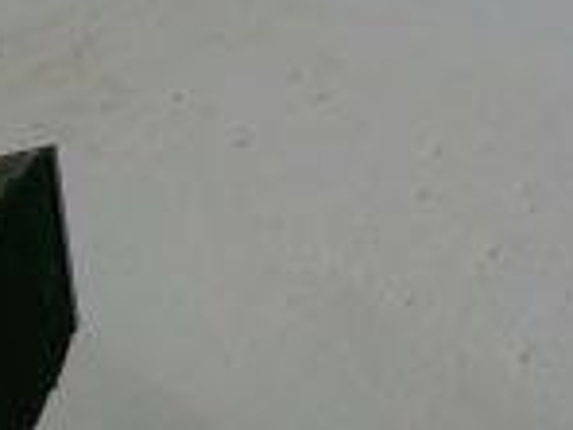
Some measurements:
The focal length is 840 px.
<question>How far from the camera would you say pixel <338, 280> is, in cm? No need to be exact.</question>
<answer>It's 20cm away.</answer>
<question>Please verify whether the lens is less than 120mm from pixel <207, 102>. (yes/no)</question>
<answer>No.</answer>
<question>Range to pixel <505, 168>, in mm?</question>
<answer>234mm from the camera.</answer>
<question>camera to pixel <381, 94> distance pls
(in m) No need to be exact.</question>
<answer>Somewhere near 0.26m.</answer>
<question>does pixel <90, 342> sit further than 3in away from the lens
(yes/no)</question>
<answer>Yes.</answer>
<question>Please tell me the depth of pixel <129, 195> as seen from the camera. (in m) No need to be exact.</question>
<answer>Close to 0.23m.</answer>
